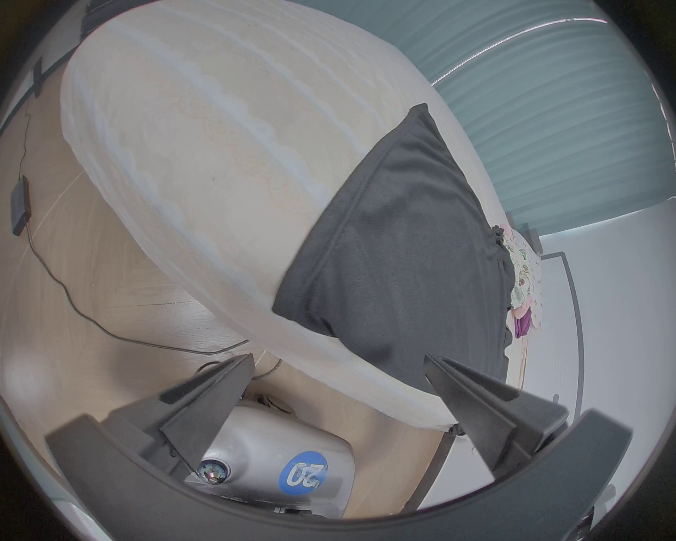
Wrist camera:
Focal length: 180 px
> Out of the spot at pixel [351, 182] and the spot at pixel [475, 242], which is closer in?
spot at pixel [351, 182]
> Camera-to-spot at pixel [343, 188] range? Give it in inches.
4.6
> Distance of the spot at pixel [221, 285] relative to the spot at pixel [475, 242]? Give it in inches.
14.0
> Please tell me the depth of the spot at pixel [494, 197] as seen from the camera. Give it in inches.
30.2
